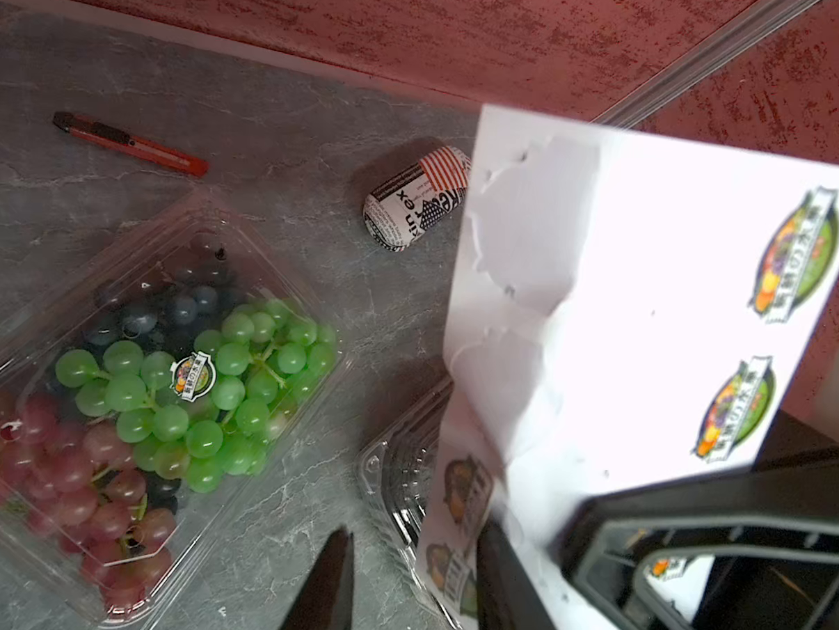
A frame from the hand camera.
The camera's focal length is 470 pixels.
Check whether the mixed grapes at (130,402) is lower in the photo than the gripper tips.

no

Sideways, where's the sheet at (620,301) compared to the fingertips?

right 34 mm

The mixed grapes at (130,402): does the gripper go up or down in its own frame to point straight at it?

down

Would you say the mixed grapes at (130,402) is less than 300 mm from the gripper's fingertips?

yes

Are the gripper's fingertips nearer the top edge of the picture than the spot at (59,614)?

yes

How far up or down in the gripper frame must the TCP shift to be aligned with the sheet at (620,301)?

up 50 mm

